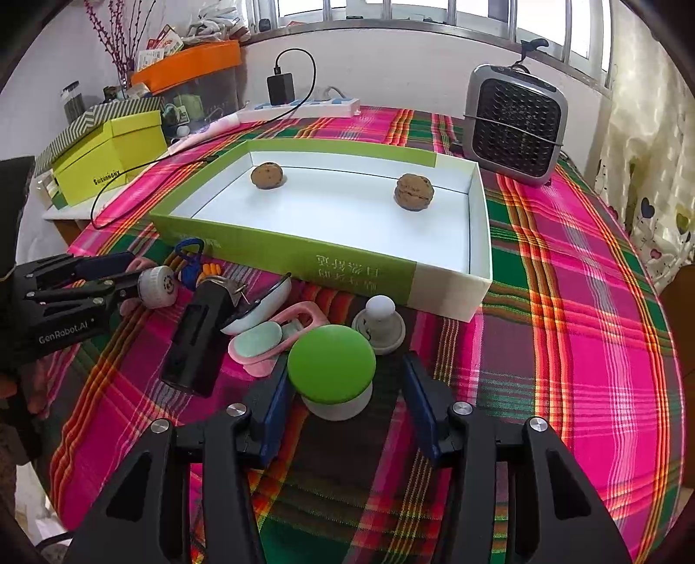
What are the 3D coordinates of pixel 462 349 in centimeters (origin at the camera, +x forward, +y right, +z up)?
(12.9, 6.1, -3.1)

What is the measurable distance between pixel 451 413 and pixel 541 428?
0.033 meters

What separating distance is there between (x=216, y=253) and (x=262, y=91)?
634 millimetres

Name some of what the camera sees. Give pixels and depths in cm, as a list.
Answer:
- green-capped white knob [332, 368]: 9.6 cm
- grey fan heater [516, 130]: 20.2 cm

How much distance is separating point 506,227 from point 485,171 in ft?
0.362

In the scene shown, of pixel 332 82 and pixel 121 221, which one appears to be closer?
pixel 121 221

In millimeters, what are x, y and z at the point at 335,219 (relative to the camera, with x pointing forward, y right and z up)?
(198, -8, 54)

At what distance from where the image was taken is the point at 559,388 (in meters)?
0.107

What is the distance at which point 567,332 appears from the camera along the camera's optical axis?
0.128 meters

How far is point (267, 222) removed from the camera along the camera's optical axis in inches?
7.93

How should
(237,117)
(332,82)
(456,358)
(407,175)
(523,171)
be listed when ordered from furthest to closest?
(332,82)
(237,117)
(523,171)
(407,175)
(456,358)

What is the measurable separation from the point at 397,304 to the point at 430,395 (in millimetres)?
67

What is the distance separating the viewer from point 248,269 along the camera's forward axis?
6.69 inches

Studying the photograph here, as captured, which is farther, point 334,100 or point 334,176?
point 334,100

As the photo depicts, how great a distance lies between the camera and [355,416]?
0.111 meters

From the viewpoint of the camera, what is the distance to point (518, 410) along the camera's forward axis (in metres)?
0.105

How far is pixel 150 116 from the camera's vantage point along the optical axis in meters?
0.329

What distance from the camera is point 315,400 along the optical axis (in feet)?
0.294
